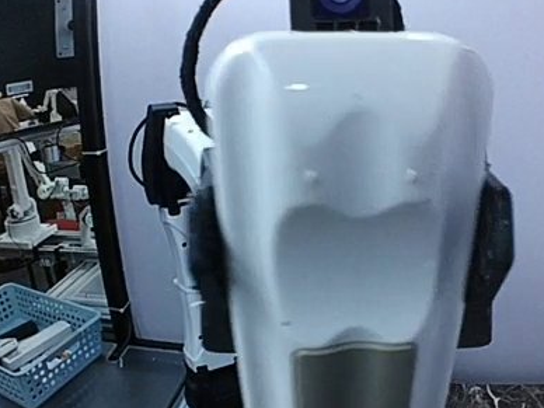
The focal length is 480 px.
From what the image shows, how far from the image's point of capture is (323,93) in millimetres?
74

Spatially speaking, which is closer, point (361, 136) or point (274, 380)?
point (361, 136)

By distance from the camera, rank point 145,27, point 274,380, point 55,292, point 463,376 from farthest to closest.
point 55,292 > point 463,376 > point 145,27 > point 274,380

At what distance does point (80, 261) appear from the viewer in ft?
3.990

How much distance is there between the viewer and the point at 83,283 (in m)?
1.087

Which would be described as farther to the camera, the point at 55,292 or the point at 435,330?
the point at 55,292

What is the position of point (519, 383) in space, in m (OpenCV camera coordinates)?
(0.437, 0.312, 0.727)

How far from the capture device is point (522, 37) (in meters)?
0.583

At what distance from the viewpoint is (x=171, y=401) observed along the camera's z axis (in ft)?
2.266

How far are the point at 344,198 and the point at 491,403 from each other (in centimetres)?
72.1

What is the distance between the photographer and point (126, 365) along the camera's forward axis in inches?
30.81

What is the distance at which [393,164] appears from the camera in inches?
2.89

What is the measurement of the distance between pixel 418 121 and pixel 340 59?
0.016m

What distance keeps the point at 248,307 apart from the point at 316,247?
19 mm

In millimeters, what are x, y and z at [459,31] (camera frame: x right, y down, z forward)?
(251, -243, 600)

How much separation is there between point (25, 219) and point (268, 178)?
137.9cm

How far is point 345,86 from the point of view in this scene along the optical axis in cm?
7.3

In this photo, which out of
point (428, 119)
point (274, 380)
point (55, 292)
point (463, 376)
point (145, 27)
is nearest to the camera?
point (428, 119)

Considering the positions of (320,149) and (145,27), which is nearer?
(320,149)

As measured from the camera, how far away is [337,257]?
0.080 metres

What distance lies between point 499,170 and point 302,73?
0.657 m

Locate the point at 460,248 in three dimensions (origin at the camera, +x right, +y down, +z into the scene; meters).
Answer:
(0.033, 0.007, 0.079)
